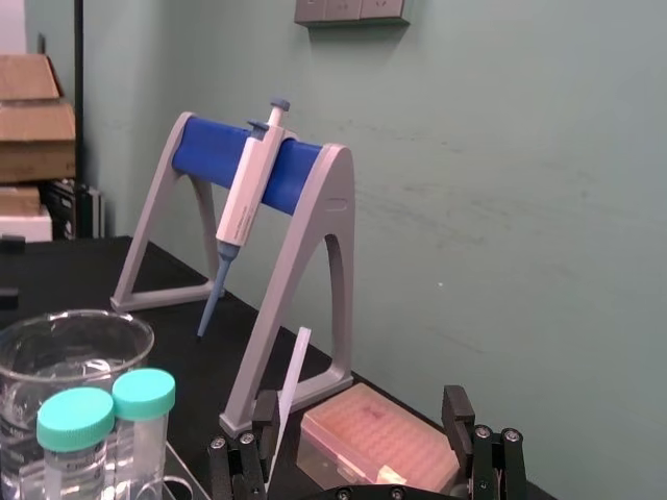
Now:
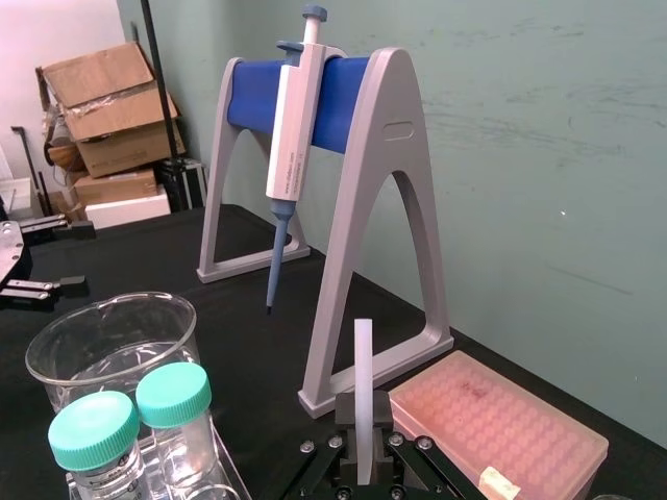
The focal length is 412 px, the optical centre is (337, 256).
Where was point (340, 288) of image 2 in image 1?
[274, 322]
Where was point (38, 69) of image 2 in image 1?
out of view
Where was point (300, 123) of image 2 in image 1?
[256, 184]
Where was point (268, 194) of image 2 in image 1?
[218, 236]
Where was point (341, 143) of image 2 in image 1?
[289, 206]
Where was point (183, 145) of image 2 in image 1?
[76, 168]
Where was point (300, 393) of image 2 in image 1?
[222, 415]
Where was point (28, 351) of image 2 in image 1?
out of view
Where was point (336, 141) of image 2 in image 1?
[284, 203]
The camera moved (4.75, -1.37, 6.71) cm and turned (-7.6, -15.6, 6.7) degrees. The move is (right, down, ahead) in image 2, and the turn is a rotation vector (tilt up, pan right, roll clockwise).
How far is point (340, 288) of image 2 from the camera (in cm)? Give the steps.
In image 1: (274, 322)
Lens distortion: small
With the camera's turn undone = (274, 322) rotated by (7.6, 15.6, -6.7) degrees = (392, 267)
Parallax in x = 392 − 340 = 52 px
Pixels from centre = 392 − 337 = 55 px
Depth = (focal length × move right − pixels from centre × move ahead) / parallax = (412 × 4.75 − 55 × 6.71) / 52 = (1957 − 369.05) / 52 = 1587.95 / 52 = 30.5 cm
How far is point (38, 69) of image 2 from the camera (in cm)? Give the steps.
In image 1: out of view, so can't triangulate
Estimated depth ≈ 151.8 cm
